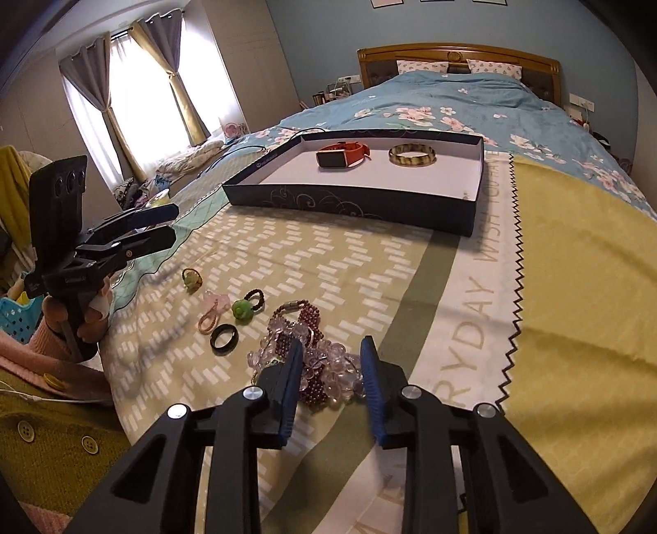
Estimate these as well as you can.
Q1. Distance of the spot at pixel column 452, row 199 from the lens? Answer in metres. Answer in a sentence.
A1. The z-distance from the camera to the spot at pixel column 452, row 199 is 0.159 metres.

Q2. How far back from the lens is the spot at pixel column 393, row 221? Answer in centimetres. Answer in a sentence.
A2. Measured from the camera, the spot at pixel column 393, row 221 is 20.7 centimetres away.

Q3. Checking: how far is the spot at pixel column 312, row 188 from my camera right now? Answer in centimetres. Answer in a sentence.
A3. From where the picture was taken, the spot at pixel column 312, row 188 is about 22.4 centimetres away.

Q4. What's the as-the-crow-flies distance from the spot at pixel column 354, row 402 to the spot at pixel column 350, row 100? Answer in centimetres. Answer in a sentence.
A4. The direct distance between the spot at pixel column 354, row 402 and the spot at pixel column 350, row 100 works out to 166.0 centimetres.

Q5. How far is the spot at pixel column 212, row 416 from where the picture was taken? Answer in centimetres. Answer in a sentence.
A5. The camera is separated from the spot at pixel column 212, row 416 by 6.8 centimetres.

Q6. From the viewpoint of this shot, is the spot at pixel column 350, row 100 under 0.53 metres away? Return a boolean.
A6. False

